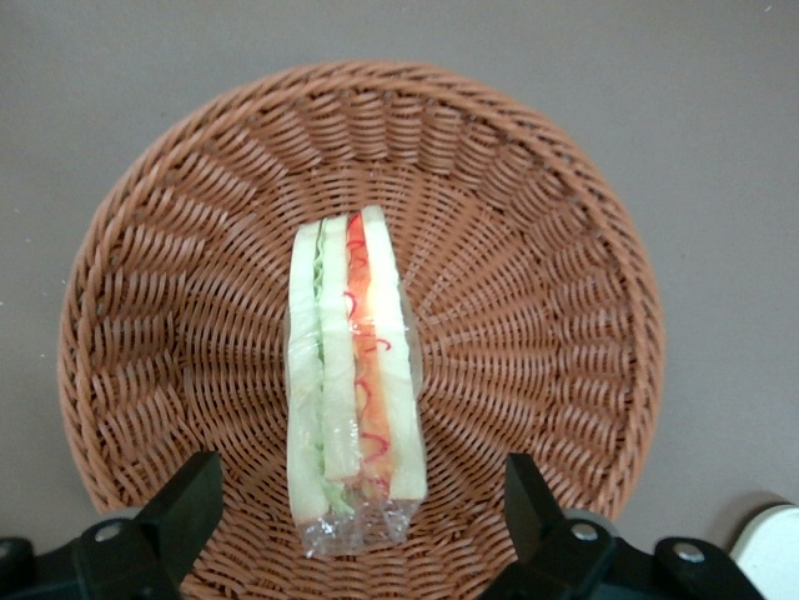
Should a rope on the basket near (551, 250) be pulled leftwards to centre it in the frame?
Answer:
yes
Bucketing x into two bins where bin 0 is the right half, which does the part of the basket near (551, 250) fall in, column 0 or column 1?
Answer:
column 0
